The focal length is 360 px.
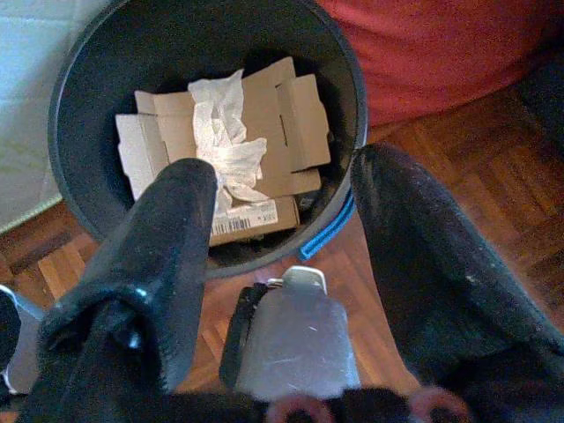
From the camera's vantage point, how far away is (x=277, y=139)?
16.34 inches

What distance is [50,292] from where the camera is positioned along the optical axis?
627 mm

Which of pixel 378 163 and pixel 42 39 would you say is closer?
pixel 378 163

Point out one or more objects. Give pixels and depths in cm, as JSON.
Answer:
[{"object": "crumpled white tissue", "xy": [224, 137], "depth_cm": 44.5}, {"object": "bin", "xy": [79, 79], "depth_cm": 35.0}]

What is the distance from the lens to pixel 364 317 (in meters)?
0.586

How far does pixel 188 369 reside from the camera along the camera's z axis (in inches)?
2.84

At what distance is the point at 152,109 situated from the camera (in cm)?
43.1

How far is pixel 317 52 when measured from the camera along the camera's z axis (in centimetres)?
35.2

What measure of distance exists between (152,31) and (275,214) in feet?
0.769

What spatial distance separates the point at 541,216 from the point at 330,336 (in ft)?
1.698

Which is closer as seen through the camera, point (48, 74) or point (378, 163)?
point (378, 163)

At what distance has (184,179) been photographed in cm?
7.8

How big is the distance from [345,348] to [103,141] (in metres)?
0.340

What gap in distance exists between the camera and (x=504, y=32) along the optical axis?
386mm

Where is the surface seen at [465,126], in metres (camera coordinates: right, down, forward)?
(0.305, -0.133, 0.577)

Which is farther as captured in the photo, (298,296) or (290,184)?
(290,184)

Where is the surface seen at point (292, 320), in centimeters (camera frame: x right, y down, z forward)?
(0.8, 7.0, 22.2)

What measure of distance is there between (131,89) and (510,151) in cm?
56.5
